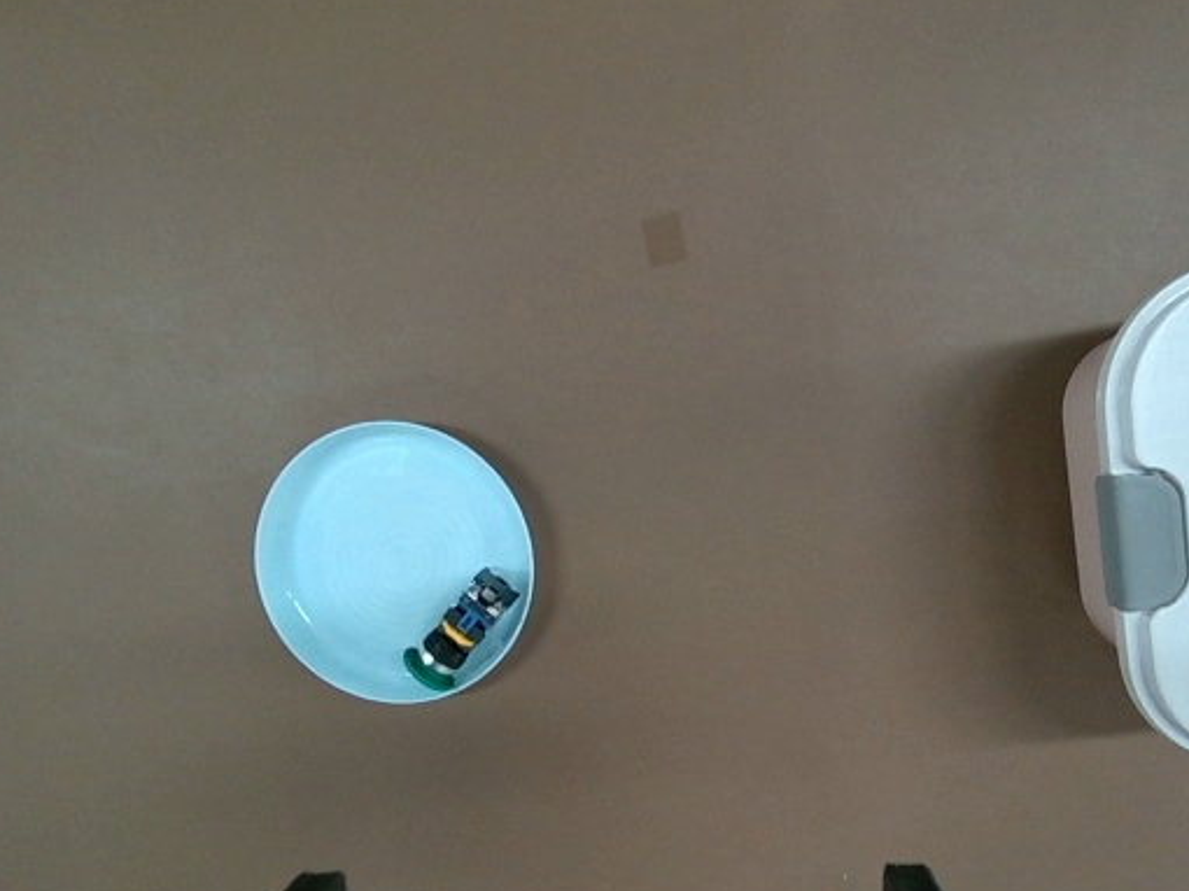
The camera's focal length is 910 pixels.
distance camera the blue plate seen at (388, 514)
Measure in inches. About 23.4 in.
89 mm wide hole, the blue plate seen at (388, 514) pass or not No
